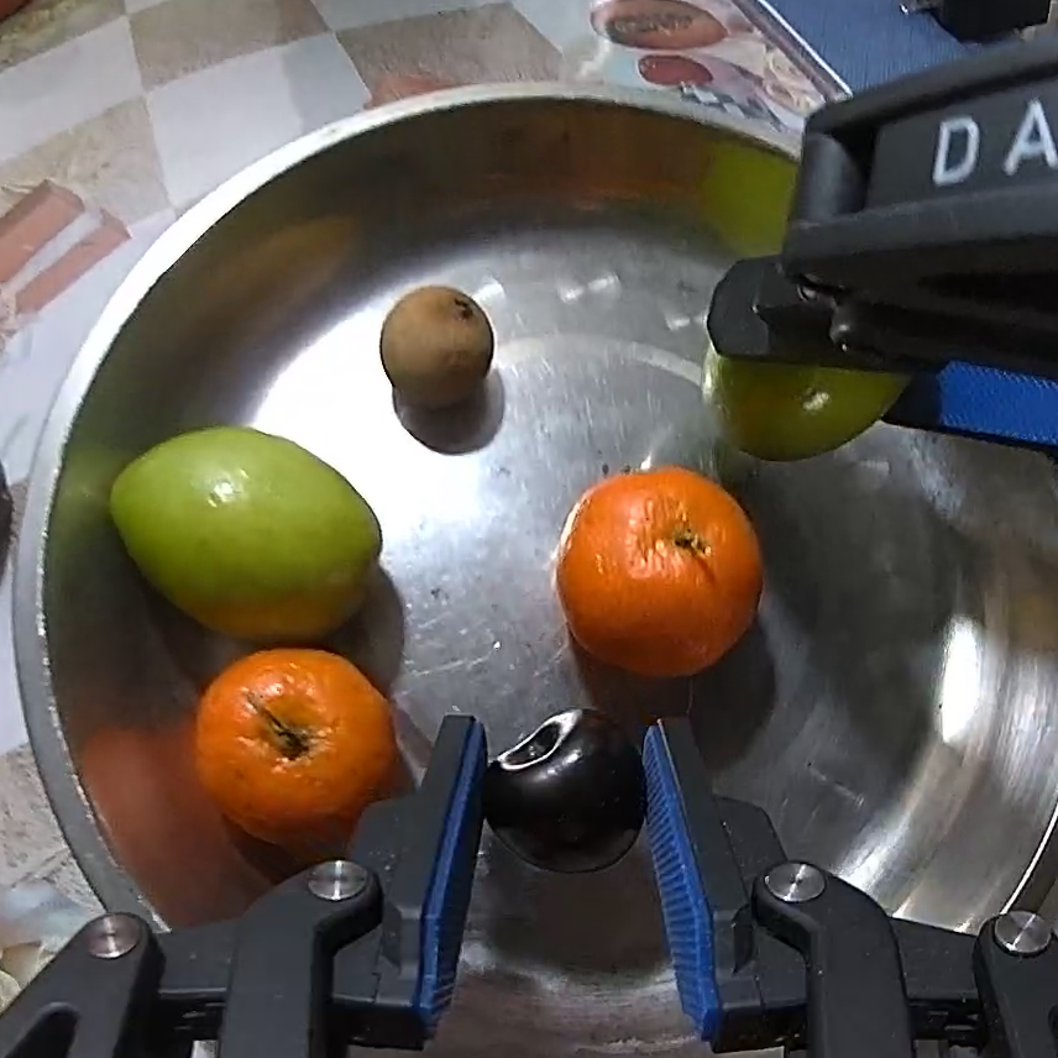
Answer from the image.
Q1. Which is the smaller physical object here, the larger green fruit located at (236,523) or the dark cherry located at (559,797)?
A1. the dark cherry

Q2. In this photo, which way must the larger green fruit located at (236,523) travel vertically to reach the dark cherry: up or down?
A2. down

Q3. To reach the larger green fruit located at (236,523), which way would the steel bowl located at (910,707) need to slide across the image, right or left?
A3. left

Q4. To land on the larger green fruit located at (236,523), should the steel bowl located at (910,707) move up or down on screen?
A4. up

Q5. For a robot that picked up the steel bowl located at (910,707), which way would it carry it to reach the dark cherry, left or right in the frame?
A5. left

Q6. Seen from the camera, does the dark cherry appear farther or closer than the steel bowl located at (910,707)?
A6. closer

